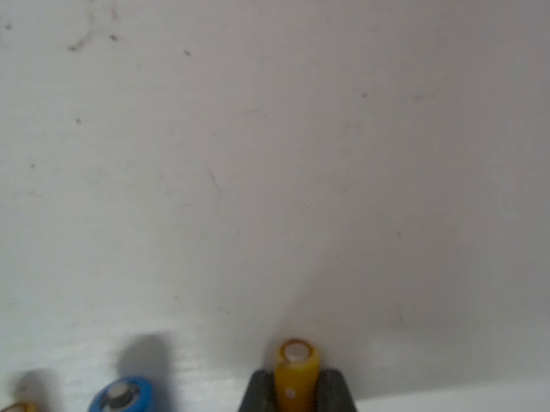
Q1. Compute the norm of the vector from point 491,29 to point 223,231. (Unit: inches)
A1. I'd say 2.7 inches.

Q2. I'm trying to tell which is farther from the camera, point 491,29 or point 97,338.
A2. Point 97,338 is the farther one.

Q3. How far does point 202,255 sit from point 97,338? (Unit: inches)
A3. 1.3 inches

